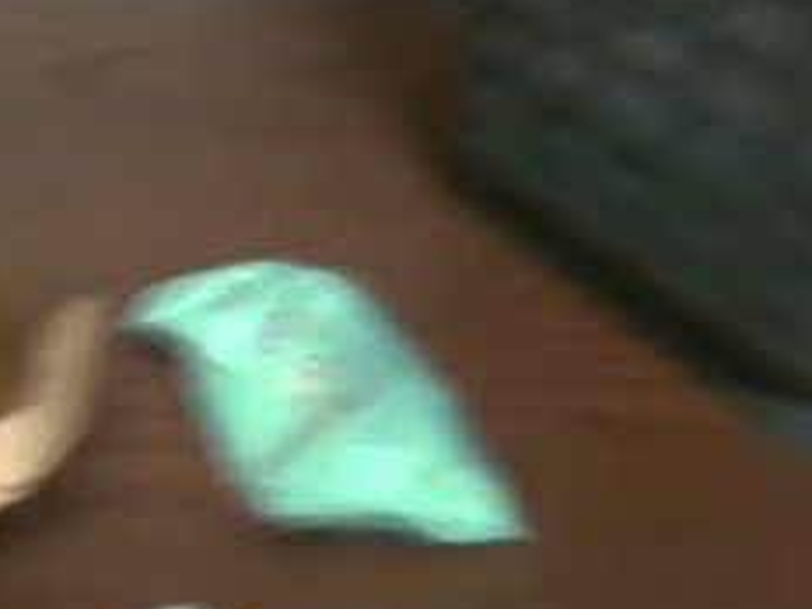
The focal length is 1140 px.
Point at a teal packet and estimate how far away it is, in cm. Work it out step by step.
Position in the image: (327, 414)
Edge pixels: (234, 481), (417, 358)
Size in pixels = √((417 − 234)² + (481 − 358)²) = 220 px
Real size ≈ 6.3 cm
Distance = focal length × real size ÷ size in pixels = 1140 × 6.3 ÷ 220 = 32.6 cm
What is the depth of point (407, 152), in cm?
49.8
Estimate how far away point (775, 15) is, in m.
0.304
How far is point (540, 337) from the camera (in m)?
0.414
